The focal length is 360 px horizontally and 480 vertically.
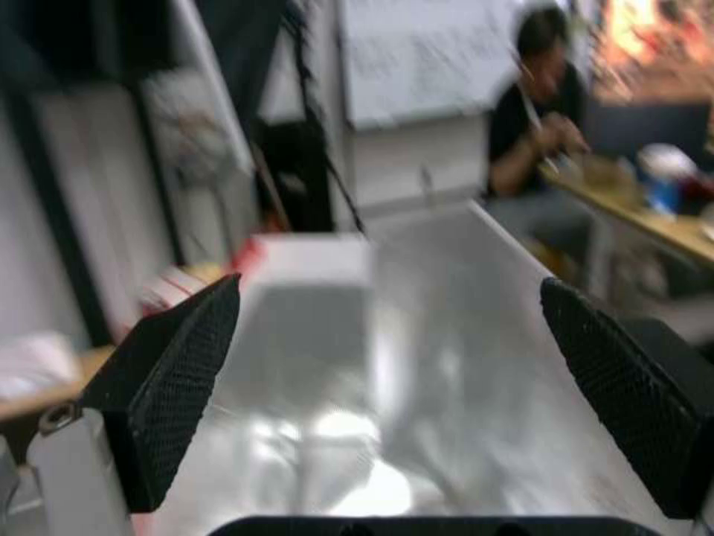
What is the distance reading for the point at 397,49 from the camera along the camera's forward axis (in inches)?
87.85

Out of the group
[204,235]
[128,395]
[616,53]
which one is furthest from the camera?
[204,235]

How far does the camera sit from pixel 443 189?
279.1cm

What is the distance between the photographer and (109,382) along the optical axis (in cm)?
7.6

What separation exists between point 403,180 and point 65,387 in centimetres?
237.6

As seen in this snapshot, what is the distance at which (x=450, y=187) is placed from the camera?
279.5 centimetres

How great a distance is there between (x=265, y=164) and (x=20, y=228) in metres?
1.819

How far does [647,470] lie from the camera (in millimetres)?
80

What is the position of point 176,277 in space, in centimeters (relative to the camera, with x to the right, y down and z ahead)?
(-61.1, 2.5, 121.2)

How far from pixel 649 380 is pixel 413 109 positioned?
2.443 metres

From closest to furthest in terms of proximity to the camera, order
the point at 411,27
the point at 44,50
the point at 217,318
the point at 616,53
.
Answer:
the point at 217,318, the point at 44,50, the point at 616,53, the point at 411,27

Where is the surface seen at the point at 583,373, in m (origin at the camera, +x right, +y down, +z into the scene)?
(0.064, 0.022, 0.101)

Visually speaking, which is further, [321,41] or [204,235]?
[321,41]

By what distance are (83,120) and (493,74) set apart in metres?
2.301

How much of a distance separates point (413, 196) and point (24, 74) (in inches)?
93.39

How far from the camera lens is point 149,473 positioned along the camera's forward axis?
0.244ft

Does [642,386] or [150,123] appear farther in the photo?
[150,123]

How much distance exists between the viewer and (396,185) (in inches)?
107.02

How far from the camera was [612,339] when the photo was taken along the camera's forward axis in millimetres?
89

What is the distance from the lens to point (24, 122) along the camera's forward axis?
2.077 ft

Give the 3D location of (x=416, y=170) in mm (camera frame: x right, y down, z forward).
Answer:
(440, -541, 2704)

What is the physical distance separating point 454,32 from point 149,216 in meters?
1.954
